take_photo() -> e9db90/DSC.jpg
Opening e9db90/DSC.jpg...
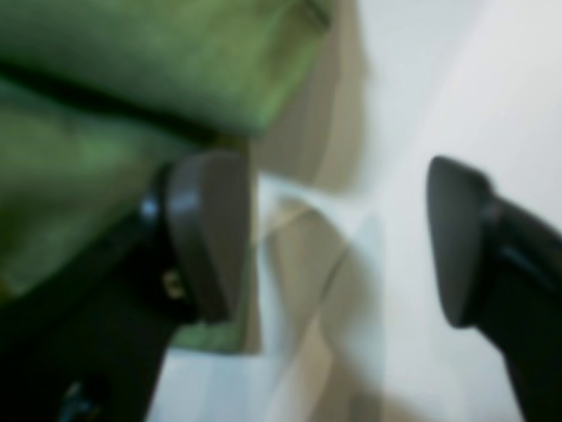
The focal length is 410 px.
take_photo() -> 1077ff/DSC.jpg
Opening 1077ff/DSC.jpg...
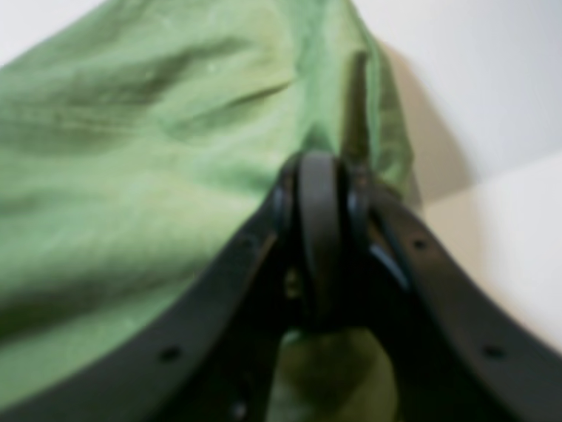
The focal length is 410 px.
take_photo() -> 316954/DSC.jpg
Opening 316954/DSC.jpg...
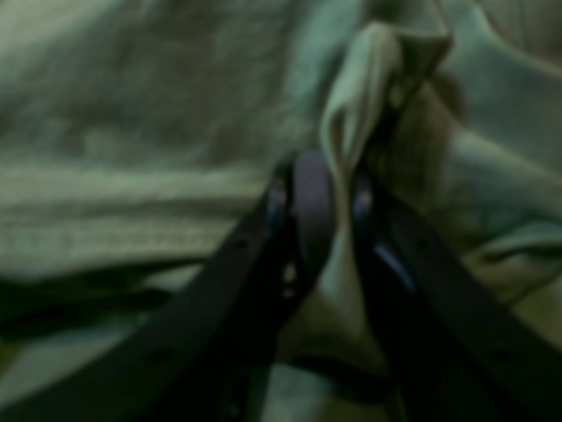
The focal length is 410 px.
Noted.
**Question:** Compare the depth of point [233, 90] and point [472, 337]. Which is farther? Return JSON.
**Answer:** {"value": "point [233, 90]"}

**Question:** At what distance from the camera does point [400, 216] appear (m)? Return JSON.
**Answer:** {"value_m": 0.089}

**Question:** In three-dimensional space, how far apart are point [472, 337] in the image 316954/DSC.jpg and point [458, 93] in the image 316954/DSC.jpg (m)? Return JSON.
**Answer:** {"value_m": 0.078}

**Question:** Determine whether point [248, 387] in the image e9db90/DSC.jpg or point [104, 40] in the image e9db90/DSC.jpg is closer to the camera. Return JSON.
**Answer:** {"value": "point [104, 40] in the image e9db90/DSC.jpg"}

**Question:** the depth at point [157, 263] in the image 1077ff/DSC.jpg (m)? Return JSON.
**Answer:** {"value_m": 0.134}

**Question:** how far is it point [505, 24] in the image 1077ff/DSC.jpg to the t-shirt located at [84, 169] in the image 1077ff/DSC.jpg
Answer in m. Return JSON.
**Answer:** {"value_m": 0.189}

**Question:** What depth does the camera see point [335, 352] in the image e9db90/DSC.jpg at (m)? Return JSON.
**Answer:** {"value_m": 0.138}

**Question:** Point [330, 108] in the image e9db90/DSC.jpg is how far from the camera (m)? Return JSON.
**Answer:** {"value_m": 0.130}

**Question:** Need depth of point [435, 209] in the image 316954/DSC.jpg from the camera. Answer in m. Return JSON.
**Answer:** {"value_m": 0.110}

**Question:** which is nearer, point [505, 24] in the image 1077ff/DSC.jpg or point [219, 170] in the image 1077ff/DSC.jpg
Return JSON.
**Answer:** {"value": "point [219, 170] in the image 1077ff/DSC.jpg"}

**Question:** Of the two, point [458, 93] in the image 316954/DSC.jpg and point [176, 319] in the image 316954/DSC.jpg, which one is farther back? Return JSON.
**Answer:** {"value": "point [458, 93] in the image 316954/DSC.jpg"}

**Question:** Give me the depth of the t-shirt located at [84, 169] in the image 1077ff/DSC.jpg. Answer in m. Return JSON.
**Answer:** {"value_m": 0.151}

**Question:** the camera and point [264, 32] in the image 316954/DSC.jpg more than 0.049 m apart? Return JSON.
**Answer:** {"value": true}

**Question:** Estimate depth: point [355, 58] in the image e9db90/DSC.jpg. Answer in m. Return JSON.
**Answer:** {"value_m": 0.130}

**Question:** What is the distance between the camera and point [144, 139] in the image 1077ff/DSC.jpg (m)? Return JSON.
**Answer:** {"value_m": 0.154}

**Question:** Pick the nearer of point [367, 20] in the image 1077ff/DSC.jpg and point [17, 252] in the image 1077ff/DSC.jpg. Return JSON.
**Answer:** {"value": "point [17, 252] in the image 1077ff/DSC.jpg"}

